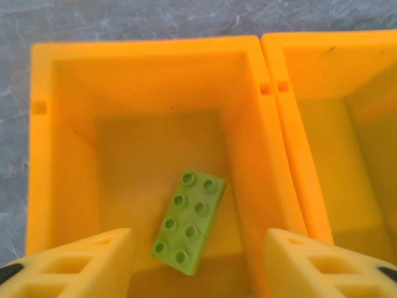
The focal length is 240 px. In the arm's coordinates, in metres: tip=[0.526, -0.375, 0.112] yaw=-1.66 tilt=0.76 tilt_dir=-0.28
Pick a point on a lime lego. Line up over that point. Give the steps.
Lime lego: at (189, 220)
Going straight down, the gripper lands at: (182, 233)
Offset right in the image ≈ 0.004 m
Offset up in the image ≈ 0.008 m
Image right, in the arm's axes = (cos(yaw), sin(yaw)) = (cos(-1.66), sin(-1.66)) = (-0.089, -0.996)
Image up, in the arm's axes = (-sin(yaw), cos(yaw)) = (0.996, -0.089)
Move = offset right · image right + offset up · image up = 0.004 · (-0.089, -0.996) + 0.008 · (0.996, -0.089) = (0.008, -0.005) m
New position = tip + move = (0.526, -0.375) + (0.008, -0.005) = (0.534, -0.380) m
Distance to move = √(0.008² + (-0.005)²) = 0.009 m
Already lined up (within 0.02 m)? 0.009 < 0.02, so yes
